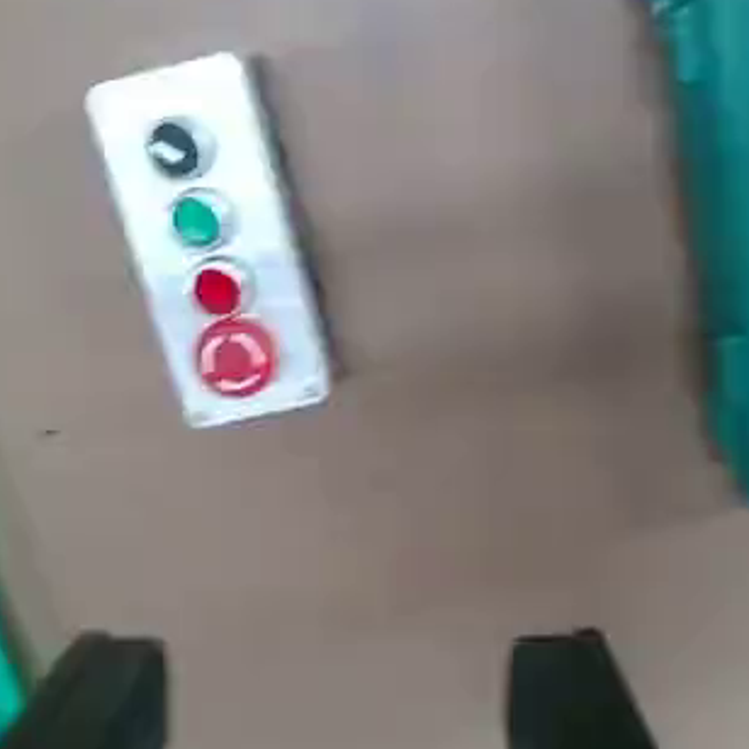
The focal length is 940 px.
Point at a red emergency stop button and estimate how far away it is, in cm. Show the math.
Position in the image: (237, 351)
Endpoints: (195, 357), (276, 357)
Size in pixels = 276 - 195 = 81 px
Actual size ≈ 3.7 cm
Distance = focal length · actual size / size in pixels = 940 · 3.7 / 81 = 42.9 cm
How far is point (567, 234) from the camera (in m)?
0.506
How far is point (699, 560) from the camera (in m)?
0.569
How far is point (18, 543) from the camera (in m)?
0.565
